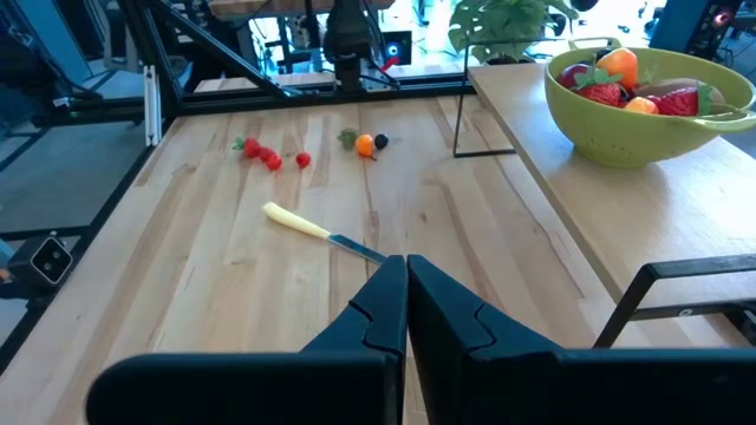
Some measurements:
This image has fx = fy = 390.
Prompt: How much approach distance remains between the fingertips and the knife, in inches? Leave out the unit.
Response: 15.0

Prompt: Sideways distance, fingertips to the bowl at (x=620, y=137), in inches? Leave out the unit. Use signs: + is right.
Response: 6.9

Prompt: Which way should the end effector shift to line up with the knife, left or right?
Response: left

Prompt: Along the gripper's forward direction, how far do the fingertips have left to the bowl, in inches? Leave out the unit.
Response: 7.7

